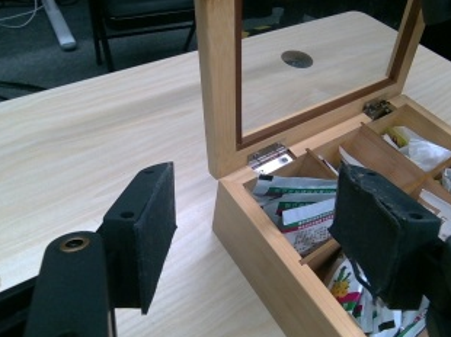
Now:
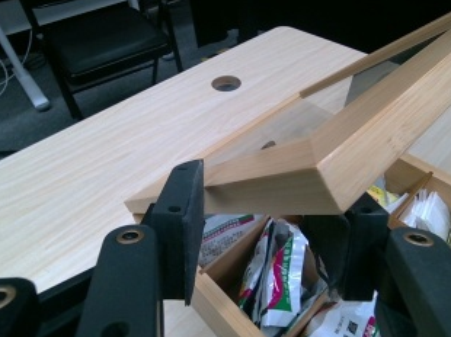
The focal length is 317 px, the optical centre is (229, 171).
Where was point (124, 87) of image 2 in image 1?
[155, 44]
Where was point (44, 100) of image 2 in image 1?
[70, 40]
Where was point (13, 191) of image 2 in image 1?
[62, 125]
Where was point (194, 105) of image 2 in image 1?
[262, 74]
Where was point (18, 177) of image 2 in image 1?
[67, 112]
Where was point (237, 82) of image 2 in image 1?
[309, 60]
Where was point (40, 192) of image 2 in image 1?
[91, 133]
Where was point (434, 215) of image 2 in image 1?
out of view
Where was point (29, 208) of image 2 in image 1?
[79, 148]
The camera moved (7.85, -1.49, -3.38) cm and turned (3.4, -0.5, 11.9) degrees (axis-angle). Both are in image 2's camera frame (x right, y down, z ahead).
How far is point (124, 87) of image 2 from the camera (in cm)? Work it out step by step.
Match in image 1: (155, 44)
Lens distortion: small
With the camera's turn undone = (155, 44) rotated by (-3.4, 0.5, -11.9) degrees = (137, 83)
Shift in x = 137 - 124 = 13 px
Pixels from centre = 137 - 229 = -92 px
Depth = (focal length * move right - pixels from centre * move ahead) / shift = (317 * 7.85 - (-92) * (-3.38)) / 13 = (2488.45 - 310.96) / 13 = 2177.49 / 13 = 167.5 cm
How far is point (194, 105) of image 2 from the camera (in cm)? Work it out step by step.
Match in image 1: (262, 74)
Lens distortion: small
With the camera's turn undone = (262, 74) rotated by (-3.4, 0.5, -11.9) degrees = (246, 89)
Shift in x = 246 - 194 = 52 px
Pixels from centre = 246 - 229 = 17 px
Depth = (focal length * move right - pixels from centre * move ahead) / shift = (317 * 7.85 - 17 * (-3.38)) / 52 = (2488.45 - (-57.46)) / 52 = 2545.91 / 52 = 49.0 cm
